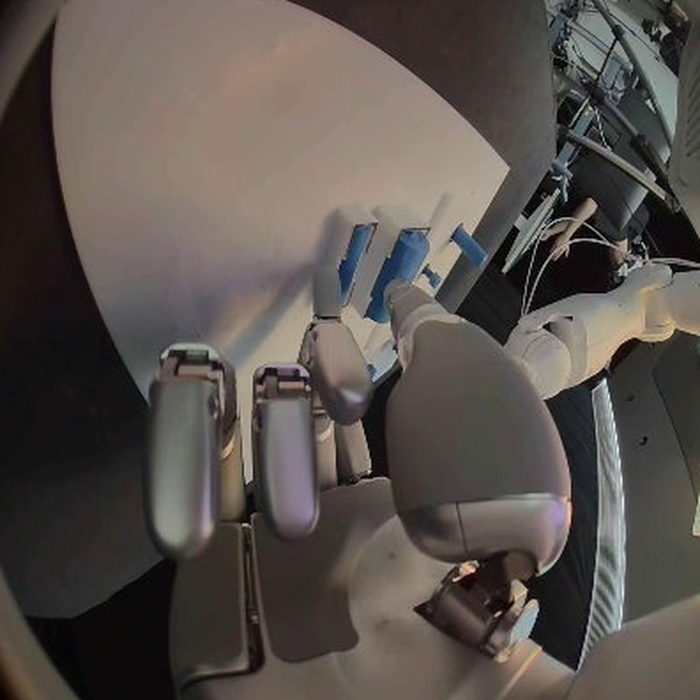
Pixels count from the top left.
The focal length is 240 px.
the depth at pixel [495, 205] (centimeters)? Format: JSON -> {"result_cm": 30.6}
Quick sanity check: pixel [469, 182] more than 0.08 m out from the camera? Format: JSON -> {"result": true}
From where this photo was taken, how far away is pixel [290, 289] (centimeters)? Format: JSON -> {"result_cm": 13.3}
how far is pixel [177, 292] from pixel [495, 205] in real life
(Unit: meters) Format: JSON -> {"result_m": 0.410}
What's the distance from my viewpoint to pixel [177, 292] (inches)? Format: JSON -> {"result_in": 3.2}
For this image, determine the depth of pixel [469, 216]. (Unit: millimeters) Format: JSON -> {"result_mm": 245}
